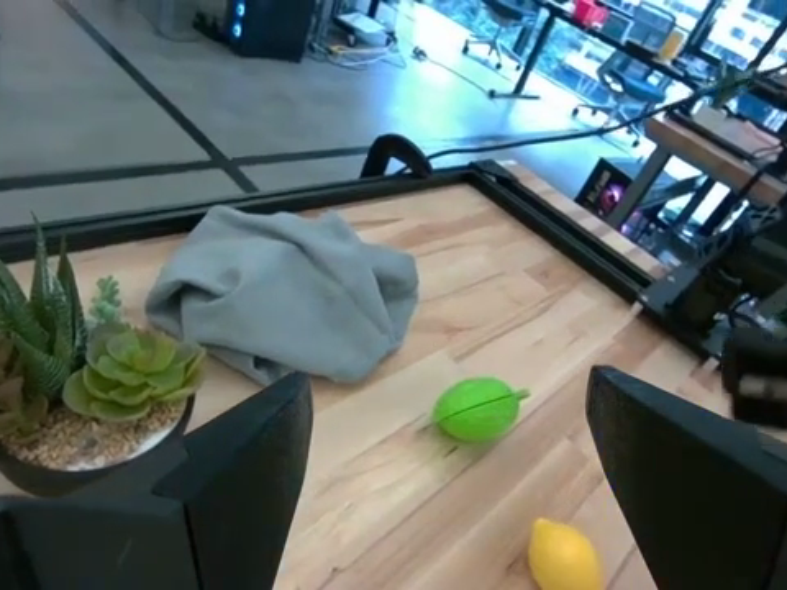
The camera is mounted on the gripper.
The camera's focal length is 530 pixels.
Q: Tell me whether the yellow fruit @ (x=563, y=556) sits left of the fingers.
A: No.
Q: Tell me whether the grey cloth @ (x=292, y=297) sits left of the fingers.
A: Yes.
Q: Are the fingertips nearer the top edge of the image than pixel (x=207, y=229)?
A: No.
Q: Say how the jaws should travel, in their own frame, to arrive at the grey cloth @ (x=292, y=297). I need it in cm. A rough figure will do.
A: Left: 9cm / down: 8cm / forward: 28cm.
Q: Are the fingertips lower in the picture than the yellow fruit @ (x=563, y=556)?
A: No.
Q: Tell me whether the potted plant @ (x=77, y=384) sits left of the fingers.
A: Yes.
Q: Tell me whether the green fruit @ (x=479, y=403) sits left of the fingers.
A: No.
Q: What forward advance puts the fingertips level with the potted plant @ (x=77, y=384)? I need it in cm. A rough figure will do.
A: 14cm.
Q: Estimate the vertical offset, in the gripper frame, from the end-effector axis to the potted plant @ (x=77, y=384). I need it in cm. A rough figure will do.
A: Down: 7cm.
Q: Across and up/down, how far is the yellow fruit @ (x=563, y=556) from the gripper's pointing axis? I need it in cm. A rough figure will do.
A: Right: 9cm / down: 21cm.
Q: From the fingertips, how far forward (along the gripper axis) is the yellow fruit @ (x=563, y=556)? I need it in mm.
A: 161mm.
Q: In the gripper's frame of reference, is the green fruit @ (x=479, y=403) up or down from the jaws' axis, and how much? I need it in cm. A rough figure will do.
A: Down: 16cm.
